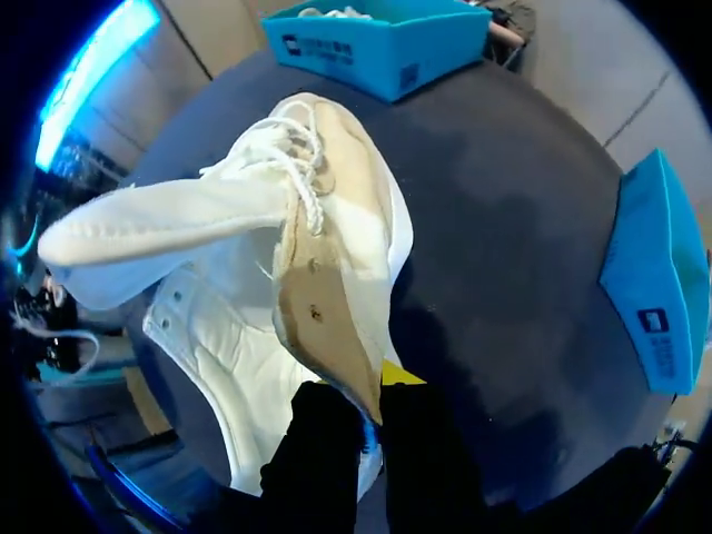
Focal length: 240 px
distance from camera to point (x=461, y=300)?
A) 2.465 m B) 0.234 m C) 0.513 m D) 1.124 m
B
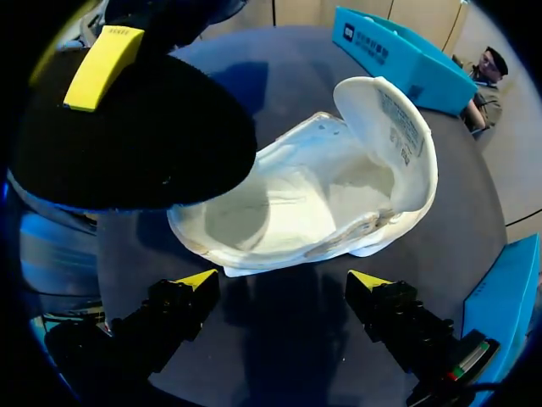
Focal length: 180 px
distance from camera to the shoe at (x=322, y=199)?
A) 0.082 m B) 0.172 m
B
